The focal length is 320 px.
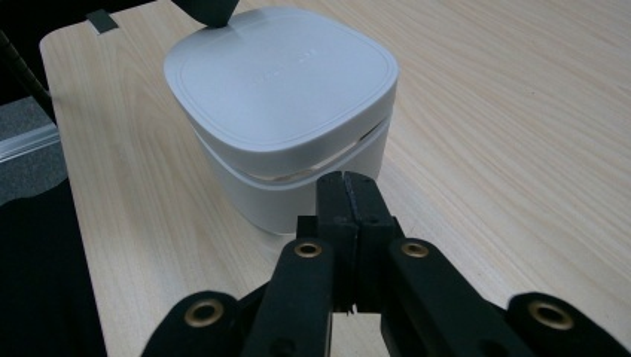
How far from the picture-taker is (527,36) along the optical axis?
323 mm

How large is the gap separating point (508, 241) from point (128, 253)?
24.0 centimetres

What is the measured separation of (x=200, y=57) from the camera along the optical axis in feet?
0.41

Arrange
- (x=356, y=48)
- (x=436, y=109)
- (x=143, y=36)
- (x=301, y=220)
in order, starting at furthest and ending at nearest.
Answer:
(x=143, y=36) → (x=436, y=109) → (x=356, y=48) → (x=301, y=220)

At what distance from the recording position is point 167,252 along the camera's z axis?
20.4cm

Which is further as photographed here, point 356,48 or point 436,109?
point 436,109

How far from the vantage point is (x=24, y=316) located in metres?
0.24

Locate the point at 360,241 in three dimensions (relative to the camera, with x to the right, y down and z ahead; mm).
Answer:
(11, 16, 80)

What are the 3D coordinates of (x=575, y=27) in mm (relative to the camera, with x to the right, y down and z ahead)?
(268, -155, 331)

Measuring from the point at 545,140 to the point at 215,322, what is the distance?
0.28 metres

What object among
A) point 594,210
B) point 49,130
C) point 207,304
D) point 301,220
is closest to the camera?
point 207,304

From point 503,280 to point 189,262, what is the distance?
0.621ft

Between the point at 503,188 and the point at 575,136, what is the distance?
0.279ft

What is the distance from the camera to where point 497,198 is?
0.22m

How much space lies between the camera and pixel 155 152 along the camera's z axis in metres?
0.25

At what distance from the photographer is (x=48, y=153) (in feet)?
3.44

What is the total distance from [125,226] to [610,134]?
0.36 m

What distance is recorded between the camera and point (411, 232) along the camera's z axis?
0.21 m

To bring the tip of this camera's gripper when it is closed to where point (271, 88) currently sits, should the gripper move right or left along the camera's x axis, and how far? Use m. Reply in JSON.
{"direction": "left", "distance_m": 0.023}

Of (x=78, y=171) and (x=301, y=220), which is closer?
(x=301, y=220)

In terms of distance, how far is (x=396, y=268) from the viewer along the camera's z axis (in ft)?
0.23

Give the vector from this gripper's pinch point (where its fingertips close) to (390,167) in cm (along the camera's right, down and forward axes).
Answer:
(4.6, -1.4, 12.4)

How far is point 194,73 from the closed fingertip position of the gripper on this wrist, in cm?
6.9

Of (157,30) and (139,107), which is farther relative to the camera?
(157,30)

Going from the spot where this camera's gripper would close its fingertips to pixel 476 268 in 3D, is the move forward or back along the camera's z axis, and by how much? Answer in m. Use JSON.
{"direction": "forward", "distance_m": 0.081}

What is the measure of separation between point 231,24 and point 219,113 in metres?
0.05

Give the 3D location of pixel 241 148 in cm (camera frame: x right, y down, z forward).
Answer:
(-2.1, -0.9, 9.5)
